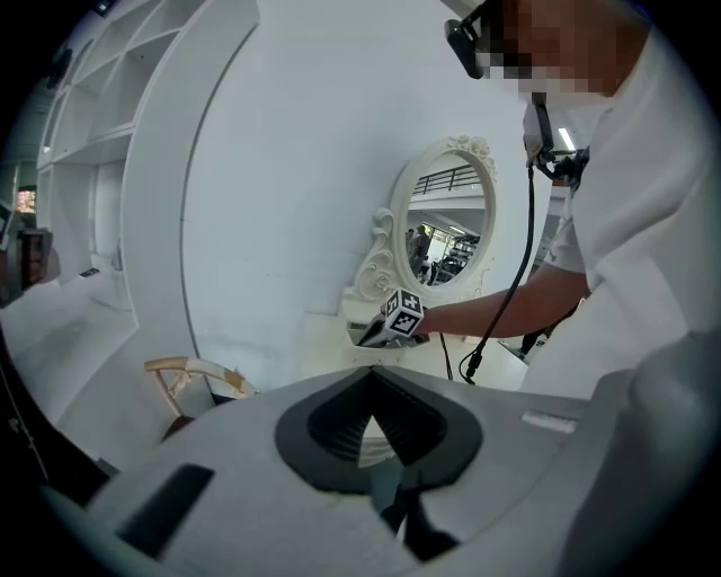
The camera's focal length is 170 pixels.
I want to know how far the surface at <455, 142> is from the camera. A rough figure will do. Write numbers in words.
Fifty centimetres.
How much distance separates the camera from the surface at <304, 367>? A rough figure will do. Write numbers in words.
Forty-one centimetres.
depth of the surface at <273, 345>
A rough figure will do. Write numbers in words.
Sixty-nine centimetres.
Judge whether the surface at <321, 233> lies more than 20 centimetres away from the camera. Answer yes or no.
Yes.
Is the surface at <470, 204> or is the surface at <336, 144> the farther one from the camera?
The surface at <470, 204>.
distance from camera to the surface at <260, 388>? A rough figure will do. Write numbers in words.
Seventy-six centimetres.
